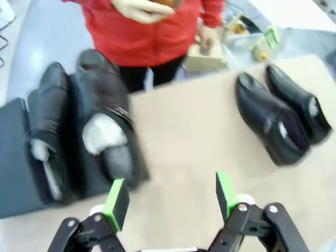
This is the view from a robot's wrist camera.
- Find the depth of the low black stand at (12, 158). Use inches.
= 12.1
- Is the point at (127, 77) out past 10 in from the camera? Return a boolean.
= True
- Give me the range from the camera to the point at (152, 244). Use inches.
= 13.8
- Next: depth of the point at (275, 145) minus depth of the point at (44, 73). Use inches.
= 2.2
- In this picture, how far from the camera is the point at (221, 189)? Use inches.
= 4.8
